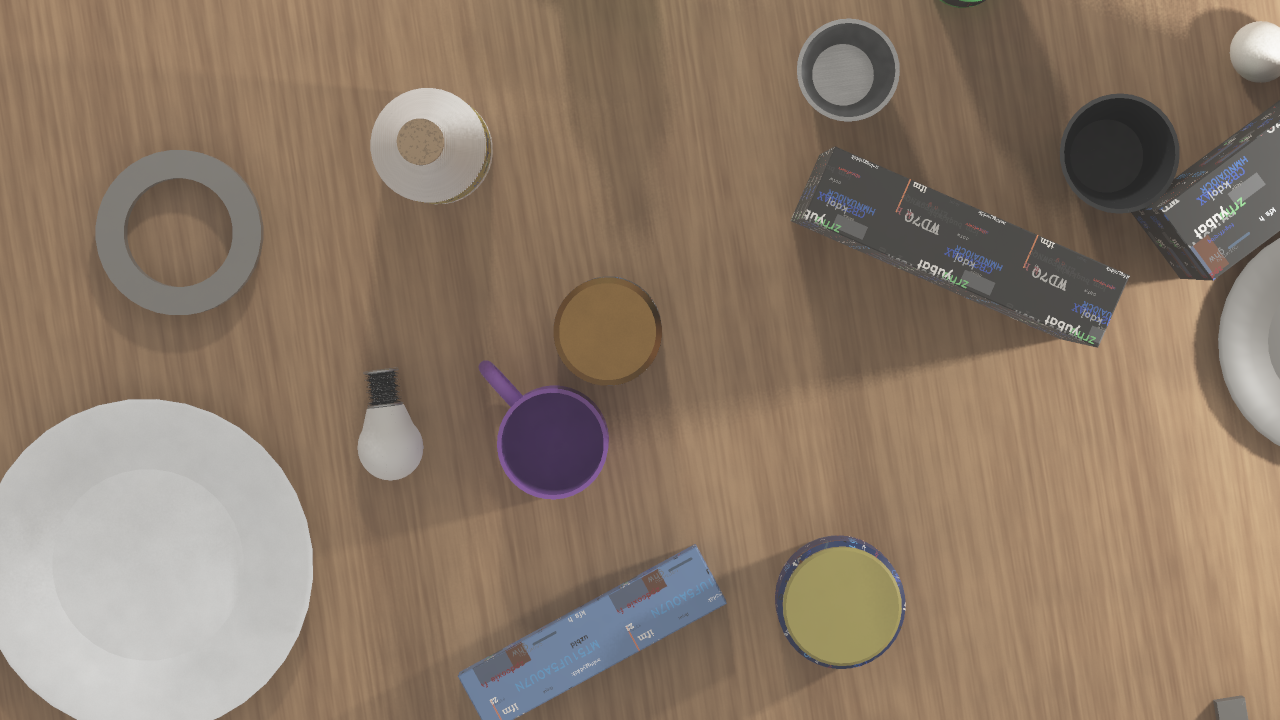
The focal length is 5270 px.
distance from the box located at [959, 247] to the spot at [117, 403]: 0.65 meters
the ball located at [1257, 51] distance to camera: 3.65 meters
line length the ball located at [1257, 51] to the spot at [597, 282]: 0.49 meters
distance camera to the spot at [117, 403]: 3.68 meters
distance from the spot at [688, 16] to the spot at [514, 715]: 0.50 meters
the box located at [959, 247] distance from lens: 3.38 meters
